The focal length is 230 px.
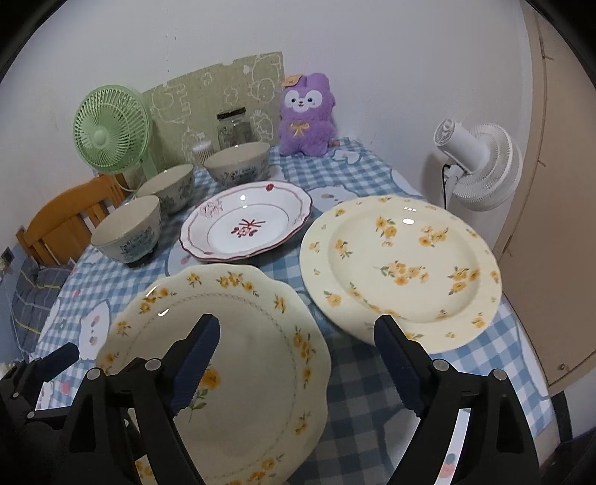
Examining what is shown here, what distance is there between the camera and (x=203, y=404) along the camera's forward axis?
143 mm

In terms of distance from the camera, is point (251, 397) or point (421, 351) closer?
point (421, 351)

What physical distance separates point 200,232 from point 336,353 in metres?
0.232

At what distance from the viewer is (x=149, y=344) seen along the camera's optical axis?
0.181 metres

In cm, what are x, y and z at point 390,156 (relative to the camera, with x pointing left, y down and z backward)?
(-30.1, -31.8, -64.2)

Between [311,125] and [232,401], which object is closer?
[232,401]

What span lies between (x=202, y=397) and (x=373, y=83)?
2.437ft

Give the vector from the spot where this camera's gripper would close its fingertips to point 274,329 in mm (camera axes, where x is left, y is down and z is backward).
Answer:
(18, 22, -50)

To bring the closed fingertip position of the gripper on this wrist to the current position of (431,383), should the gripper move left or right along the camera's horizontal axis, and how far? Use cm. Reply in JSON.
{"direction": "right", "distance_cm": 4.6}

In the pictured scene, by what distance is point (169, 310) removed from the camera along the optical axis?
205mm

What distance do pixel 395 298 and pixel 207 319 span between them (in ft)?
0.534

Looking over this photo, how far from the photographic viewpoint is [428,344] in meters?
0.130

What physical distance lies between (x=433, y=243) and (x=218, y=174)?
0.335 metres

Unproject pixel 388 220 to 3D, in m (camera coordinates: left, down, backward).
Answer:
(-0.111, -0.044, -0.260)

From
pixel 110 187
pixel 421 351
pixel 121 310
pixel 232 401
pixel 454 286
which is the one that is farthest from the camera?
pixel 110 187

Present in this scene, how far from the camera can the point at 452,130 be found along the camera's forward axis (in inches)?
16.51

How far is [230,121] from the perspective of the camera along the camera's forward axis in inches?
17.86

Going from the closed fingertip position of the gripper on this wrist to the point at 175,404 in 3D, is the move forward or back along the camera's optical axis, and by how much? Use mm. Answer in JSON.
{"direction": "back", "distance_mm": 70}

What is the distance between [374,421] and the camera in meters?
0.126

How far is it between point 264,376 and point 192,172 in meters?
0.363

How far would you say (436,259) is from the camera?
0.218 meters

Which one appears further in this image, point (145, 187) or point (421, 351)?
point (145, 187)

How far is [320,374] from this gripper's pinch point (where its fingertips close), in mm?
41

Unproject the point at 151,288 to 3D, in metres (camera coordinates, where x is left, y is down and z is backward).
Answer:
(0.150, 0.034, -0.204)

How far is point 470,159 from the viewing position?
1.468 feet

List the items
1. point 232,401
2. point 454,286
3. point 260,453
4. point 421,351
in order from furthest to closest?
point 454,286, point 232,401, point 260,453, point 421,351

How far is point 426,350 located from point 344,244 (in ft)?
0.463
